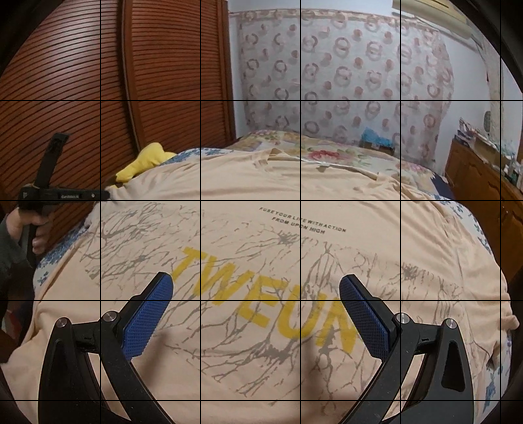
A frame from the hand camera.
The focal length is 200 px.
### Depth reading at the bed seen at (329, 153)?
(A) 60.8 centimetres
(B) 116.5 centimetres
B

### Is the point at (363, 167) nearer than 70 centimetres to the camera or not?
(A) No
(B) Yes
A

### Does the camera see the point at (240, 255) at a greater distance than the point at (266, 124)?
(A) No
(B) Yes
A

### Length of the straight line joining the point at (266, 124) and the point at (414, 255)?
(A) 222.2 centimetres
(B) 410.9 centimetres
A

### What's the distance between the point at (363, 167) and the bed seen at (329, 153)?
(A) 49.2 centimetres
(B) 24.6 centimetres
B

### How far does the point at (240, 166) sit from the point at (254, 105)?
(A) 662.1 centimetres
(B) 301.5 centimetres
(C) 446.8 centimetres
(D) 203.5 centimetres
D

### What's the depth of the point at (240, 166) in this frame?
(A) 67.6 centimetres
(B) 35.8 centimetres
B

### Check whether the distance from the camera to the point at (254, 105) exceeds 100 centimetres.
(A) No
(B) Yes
B

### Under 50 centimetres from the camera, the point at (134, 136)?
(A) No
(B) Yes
A

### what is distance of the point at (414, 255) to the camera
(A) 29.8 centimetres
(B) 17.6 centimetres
B

